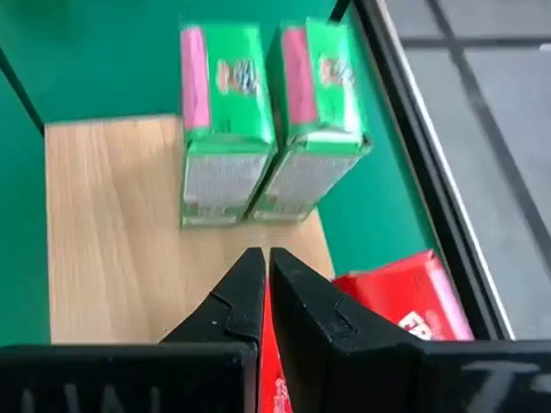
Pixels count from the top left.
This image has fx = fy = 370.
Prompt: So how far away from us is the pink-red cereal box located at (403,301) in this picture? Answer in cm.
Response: 15.1 centimeters or so.

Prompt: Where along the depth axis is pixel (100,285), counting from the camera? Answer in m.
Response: It's about 0.235 meters away.

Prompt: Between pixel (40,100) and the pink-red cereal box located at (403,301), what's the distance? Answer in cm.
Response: Roughly 33.2 centimeters.

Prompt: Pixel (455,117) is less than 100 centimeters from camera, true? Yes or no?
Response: No.

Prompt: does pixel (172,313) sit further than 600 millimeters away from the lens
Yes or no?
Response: No.

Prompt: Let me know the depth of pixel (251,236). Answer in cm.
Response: I'd say 27.3 centimeters.

